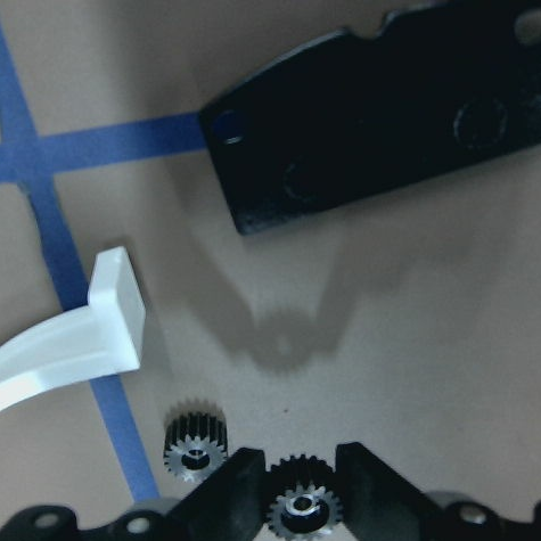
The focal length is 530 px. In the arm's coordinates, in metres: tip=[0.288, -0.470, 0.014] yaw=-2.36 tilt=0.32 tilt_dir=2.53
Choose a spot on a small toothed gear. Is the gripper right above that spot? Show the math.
Small toothed gear: pixel (197, 447)
Where the gripper would land: (288, 411)
Error right in the picture ≈ -0.031 m
Error up in the picture ≈ -0.004 m
Picture right, in the arm's axes = (cos(yaw), sin(yaw)) = (cos(-2.36), sin(-2.36)) = (-0.710, -0.704)
Picture up, in the arm's axes = (-sin(yaw), cos(yaw)) = (0.704, -0.710)
Move = error right · picture right + error up · picture up = -0.031 · (-0.710, -0.704) + (-0.004) · (0.704, -0.710) = (0.019, 0.025) m
Goal = tip + move = (0.288, -0.470) + (0.019, 0.025) = (0.307, -0.445) m
Distance to move = √(0.019² + 0.025²) = 0.031 m
Lined up (within 0.02 m)? 0.031 ≥ 0.02, so no
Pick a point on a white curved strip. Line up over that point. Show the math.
White curved strip: pixel (88, 342)
Where the gripper would land: (288, 411)
Error right in the picture ≈ -0.057 m
Error up in the picture ≈ 0.043 m
Picture right, in the arm's axes = (cos(yaw), sin(yaw)) = (cos(-2.36), sin(-2.36)) = (-0.710, -0.704)
Picture up, in the arm's axes = (-sin(yaw), cos(yaw)) = (0.704, -0.710)
Move = error right · picture right + error up · picture up = -0.057 · (-0.710, -0.704) + 0.043 · (0.704, -0.710) = (0.071, 0.010) m
Goal = tip + move = (0.288, -0.470) + (0.071, 0.010) = (0.359, -0.460) m
Distance to move = √(0.071² + 0.010²) = 0.072 m
Lined up before the move (within 0.02 m)? 0.072 ≥ 0.02, so no
